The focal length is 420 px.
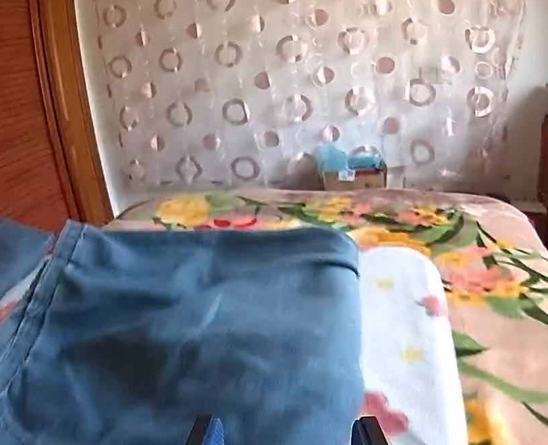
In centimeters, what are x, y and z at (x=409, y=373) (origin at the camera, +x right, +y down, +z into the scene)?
(9.8, 10.4, 28.0)

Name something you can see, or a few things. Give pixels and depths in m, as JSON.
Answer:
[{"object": "jeans", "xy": [188, 348], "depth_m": 0.243}, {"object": "flowered blanket", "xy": [526, 335], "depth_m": 0.707}]

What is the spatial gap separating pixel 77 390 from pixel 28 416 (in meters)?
0.042

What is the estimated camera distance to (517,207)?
1891 millimetres

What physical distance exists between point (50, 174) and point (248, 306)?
138.9 cm

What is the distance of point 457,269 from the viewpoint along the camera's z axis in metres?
0.988

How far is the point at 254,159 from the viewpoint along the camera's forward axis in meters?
2.297

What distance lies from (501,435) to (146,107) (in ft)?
7.613

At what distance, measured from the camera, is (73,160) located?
59.57 inches

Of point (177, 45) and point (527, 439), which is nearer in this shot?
point (527, 439)

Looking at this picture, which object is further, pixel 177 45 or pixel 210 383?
pixel 177 45

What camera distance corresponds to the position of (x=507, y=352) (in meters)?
0.668

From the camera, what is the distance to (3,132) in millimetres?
1171

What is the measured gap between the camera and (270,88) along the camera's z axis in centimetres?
215.6

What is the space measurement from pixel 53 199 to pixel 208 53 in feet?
3.871

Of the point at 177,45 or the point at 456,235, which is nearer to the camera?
the point at 456,235

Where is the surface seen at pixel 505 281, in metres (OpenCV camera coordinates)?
(0.559, 0.116, 0.919)

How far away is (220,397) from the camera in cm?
20.7
